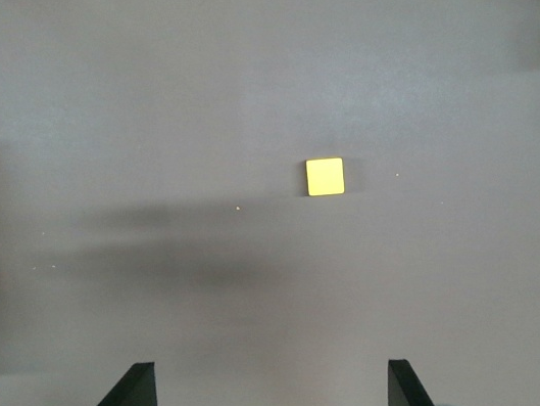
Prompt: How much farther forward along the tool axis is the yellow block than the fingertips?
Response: approx. 40 centimetres

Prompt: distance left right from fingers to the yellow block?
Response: right 5 centimetres

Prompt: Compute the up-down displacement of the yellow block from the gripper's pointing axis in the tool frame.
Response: up 9 centimetres

